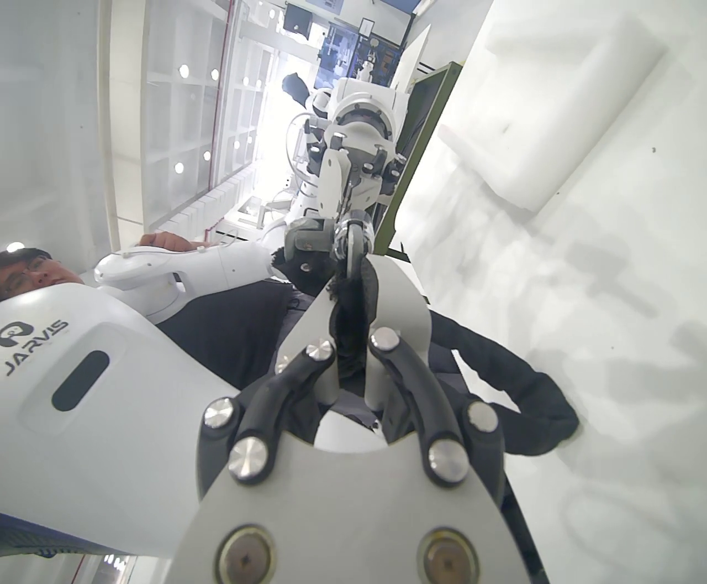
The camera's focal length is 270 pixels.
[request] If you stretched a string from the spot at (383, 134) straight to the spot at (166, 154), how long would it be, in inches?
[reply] About 213.9 inches.
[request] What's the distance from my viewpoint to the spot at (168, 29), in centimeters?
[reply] About 335.1 centimeters.
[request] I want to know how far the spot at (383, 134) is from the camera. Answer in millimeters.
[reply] Approximately 272 millimeters.
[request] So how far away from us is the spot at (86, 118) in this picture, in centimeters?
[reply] About 299.7 centimeters from the camera.
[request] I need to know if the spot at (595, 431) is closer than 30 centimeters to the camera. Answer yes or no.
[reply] Yes.
